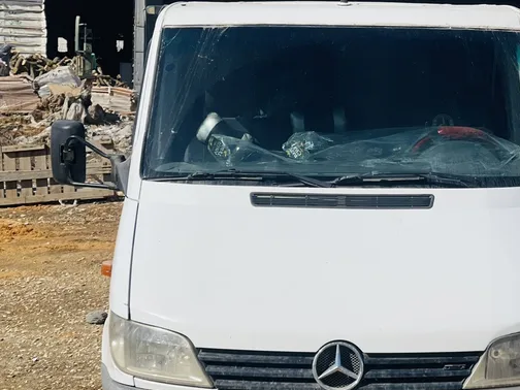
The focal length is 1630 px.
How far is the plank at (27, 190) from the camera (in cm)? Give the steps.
Edges: (26, 179), (26, 200)
Physical span ≈ 27.8 cm
Span in pixels = 200 − 179 = 21 px
Depth = focal length × physical span / span in pixels = 1630 × 27.8 / 21 = 2157.8 cm
